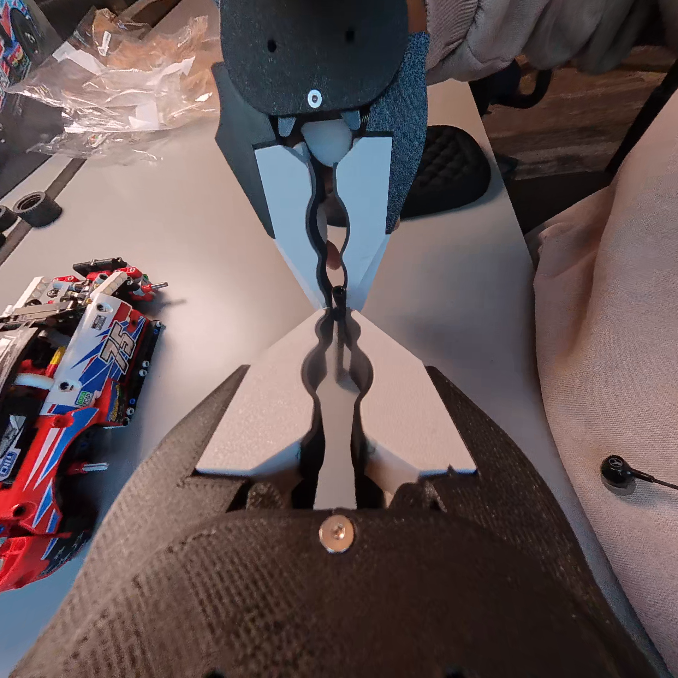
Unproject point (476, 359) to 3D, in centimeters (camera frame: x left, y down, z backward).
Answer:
(-9.9, 1.5, -20.5)

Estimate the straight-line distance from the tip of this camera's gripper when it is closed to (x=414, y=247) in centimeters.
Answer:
15.0

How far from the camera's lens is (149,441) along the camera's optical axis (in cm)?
21.0

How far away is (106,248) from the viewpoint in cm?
33.1

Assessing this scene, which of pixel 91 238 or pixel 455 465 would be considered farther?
pixel 91 238

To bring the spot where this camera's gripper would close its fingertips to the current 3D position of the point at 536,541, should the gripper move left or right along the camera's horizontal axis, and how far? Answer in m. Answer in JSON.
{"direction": "right", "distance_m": 0.037}

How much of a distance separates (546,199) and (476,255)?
18.0 cm

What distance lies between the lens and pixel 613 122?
1.355 meters

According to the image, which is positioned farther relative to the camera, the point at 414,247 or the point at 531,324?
the point at 414,247

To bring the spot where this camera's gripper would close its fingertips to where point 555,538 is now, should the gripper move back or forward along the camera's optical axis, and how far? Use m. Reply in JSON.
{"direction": "back", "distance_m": 0.099}

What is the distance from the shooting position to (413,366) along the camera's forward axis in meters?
0.096

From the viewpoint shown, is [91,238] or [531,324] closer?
[531,324]

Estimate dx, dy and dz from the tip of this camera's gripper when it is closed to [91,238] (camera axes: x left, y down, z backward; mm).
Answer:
(301, -107, -192)

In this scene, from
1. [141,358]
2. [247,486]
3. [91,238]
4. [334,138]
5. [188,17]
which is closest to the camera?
[247,486]

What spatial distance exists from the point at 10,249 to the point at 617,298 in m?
0.608

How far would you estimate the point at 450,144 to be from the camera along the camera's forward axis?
0.295 meters

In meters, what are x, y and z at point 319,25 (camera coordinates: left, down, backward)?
(0.007, -0.116, -0.106)

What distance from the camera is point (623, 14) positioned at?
19.2 cm

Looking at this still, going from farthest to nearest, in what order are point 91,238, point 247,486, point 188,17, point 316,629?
1. point 188,17
2. point 91,238
3. point 247,486
4. point 316,629

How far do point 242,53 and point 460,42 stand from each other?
15.7 centimetres

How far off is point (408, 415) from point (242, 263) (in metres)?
0.259

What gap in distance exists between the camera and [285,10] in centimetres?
10.5

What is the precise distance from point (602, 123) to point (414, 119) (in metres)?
1.985

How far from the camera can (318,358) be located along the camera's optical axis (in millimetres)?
102

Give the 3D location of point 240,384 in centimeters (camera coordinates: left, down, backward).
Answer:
(3.0, 1.4, -8.8)

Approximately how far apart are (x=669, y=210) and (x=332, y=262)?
0.179 m

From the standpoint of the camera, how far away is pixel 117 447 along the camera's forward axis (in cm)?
21.1
